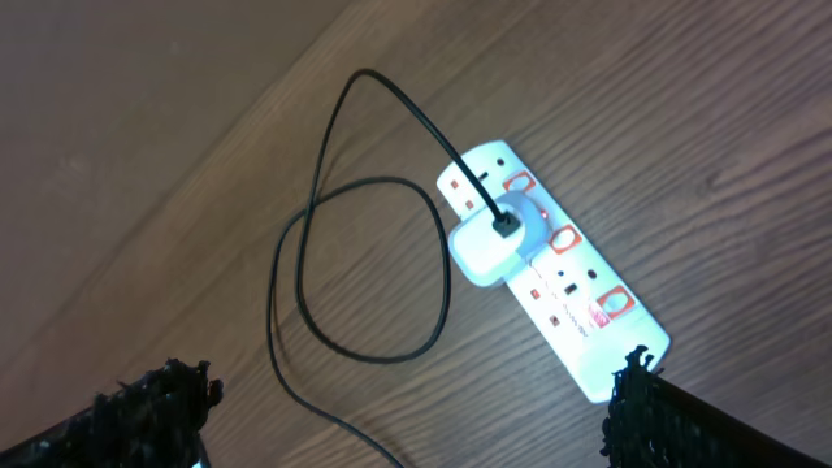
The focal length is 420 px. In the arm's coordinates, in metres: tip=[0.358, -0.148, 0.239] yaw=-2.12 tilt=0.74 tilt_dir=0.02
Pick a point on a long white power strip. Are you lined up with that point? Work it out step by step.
Long white power strip: at (593, 320)
Going straight down, the gripper lands at: (554, 335)
Gap right in the image ≈ 0.026 m
Gap up in the image ≈ 0.011 m
Image right, in the arm's axes = (cos(yaw), sin(yaw)) = (cos(-2.12), sin(-2.12)) = (-0.522, -0.853)
Image up, in the arm's axes = (-sin(yaw), cos(yaw)) = (0.853, -0.522)
Move = gap right × image right + gap up × image up = 0.026 × (-0.522, -0.853) + 0.011 × (0.853, -0.522) = (-0.004, -0.028) m
Goal = tip + move = (0.358, -0.148) + (-0.004, -0.028) = (0.354, -0.176) m
Distance to move = √((-0.004)² + (-0.028)²) = 0.028 m
Lined up (within 0.02 m)? 0.028 ≥ 0.02, so no
